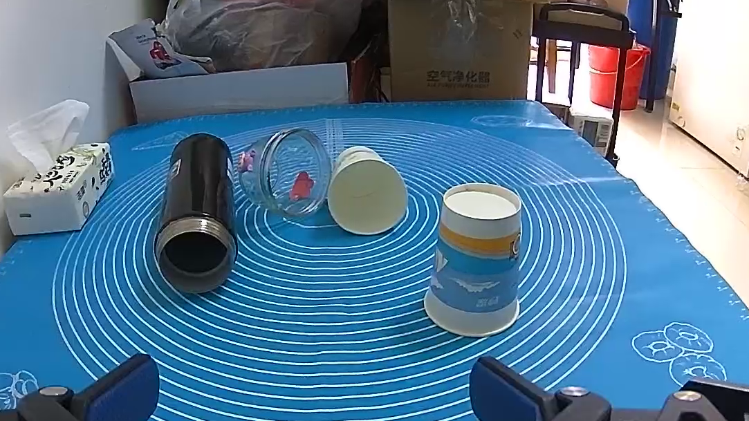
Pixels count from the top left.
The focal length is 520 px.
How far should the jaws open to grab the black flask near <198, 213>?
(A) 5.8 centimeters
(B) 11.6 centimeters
A
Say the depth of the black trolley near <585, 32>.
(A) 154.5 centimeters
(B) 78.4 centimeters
B
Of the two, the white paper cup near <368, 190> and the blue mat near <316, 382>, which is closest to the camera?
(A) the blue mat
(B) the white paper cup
A
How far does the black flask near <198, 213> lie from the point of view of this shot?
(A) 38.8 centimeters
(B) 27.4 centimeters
A
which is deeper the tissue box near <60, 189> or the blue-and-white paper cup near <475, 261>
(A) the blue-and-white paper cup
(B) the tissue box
B
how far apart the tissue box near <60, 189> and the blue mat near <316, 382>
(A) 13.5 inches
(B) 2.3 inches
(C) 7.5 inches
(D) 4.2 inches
A
